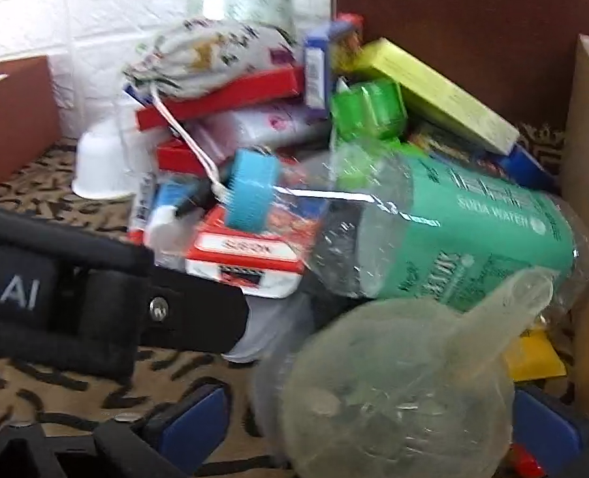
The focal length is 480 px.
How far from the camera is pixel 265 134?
0.34 metres

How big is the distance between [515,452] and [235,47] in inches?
11.56

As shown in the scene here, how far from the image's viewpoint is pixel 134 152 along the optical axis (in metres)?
0.40

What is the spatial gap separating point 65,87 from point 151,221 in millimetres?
351

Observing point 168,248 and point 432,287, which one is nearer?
point 432,287

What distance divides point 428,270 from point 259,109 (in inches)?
8.40

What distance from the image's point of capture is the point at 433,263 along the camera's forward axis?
17.0 cm

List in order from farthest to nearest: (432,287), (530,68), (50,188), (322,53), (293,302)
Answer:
1. (50,188)
2. (530,68)
3. (322,53)
4. (293,302)
5. (432,287)

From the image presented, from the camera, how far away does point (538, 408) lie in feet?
0.32

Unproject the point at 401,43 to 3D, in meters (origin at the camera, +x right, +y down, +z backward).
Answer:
(0.084, -0.164, -0.376)

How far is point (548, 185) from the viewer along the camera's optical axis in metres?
0.33

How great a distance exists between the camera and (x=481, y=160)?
340mm

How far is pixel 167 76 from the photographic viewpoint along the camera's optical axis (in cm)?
31.2

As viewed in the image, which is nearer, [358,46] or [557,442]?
[557,442]

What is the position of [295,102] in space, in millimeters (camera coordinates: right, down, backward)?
(-1, -100, -350)

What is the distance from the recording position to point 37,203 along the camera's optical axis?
1.354 ft

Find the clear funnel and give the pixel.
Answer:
[398,432]

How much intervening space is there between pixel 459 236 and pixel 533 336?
3.46 inches
